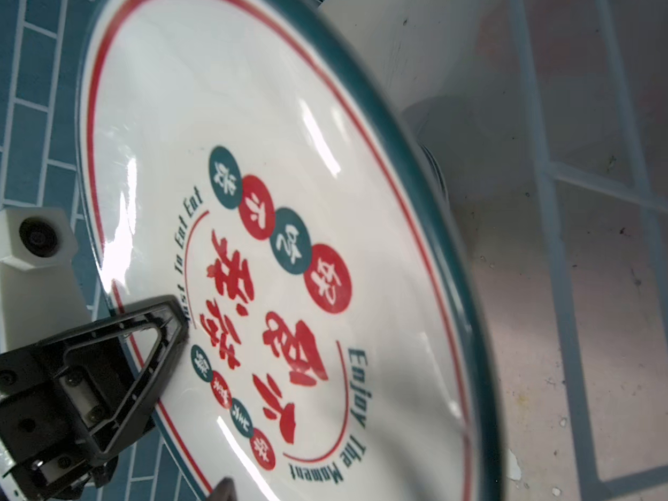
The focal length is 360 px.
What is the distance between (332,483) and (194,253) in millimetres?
94

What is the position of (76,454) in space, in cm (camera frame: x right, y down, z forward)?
(-12.1, 9.0, 16.2)

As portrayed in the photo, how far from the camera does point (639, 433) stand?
0.536 ft

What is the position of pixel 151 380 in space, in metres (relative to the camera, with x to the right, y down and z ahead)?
(-0.085, 0.057, 0.165)

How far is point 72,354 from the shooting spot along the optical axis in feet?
0.55

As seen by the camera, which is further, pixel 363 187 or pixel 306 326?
pixel 306 326

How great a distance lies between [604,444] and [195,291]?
0.695 ft

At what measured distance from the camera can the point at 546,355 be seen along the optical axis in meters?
0.21

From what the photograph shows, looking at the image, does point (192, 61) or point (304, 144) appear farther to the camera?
point (192, 61)

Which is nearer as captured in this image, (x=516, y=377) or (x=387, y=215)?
(x=387, y=215)

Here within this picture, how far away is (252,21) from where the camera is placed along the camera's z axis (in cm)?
7.2

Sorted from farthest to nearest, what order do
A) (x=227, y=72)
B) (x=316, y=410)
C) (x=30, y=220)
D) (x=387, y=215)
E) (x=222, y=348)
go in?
(x=30, y=220), (x=222, y=348), (x=316, y=410), (x=227, y=72), (x=387, y=215)

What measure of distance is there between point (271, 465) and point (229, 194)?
0.10 metres

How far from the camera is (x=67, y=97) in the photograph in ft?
1.76

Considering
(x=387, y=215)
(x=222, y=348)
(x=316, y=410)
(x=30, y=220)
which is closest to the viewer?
(x=387, y=215)

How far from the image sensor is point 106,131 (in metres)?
0.15

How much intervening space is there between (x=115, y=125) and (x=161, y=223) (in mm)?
37

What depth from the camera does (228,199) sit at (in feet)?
0.38

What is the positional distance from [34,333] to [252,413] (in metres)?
0.13

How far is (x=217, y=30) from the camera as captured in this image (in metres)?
0.08

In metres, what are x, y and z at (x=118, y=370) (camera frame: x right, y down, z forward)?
(-0.108, 0.058, 0.179)

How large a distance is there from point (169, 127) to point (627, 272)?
218mm

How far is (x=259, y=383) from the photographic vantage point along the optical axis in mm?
133
